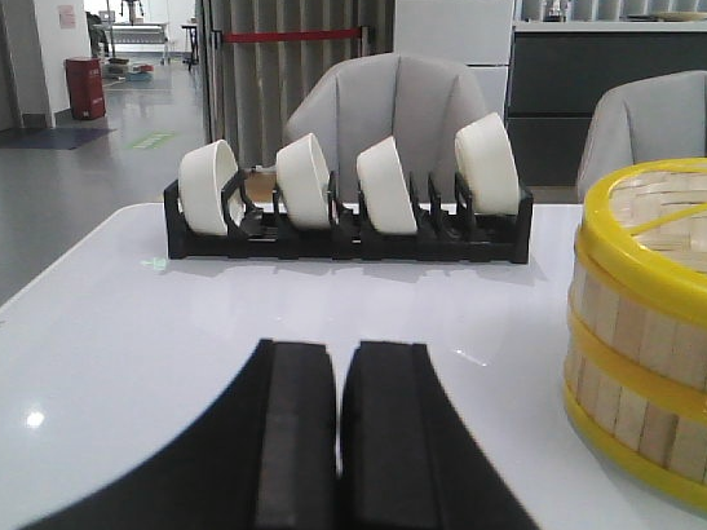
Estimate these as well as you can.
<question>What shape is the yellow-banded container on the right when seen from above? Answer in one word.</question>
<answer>Round</answer>
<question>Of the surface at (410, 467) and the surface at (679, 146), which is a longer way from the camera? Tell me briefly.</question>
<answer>Farther: the surface at (679, 146)</answer>
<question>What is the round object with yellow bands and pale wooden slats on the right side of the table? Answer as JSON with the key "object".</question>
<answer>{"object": "bamboo steamer"}</answer>
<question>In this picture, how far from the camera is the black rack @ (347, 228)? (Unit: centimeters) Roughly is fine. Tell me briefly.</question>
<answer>Estimated at 73 centimeters.</answer>
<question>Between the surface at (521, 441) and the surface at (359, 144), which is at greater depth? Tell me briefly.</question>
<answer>It would be the surface at (359, 144).</answer>
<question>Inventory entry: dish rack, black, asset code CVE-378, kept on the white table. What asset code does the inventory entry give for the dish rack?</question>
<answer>CVE-378</answer>
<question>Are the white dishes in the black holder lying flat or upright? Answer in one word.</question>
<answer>Upright</answer>
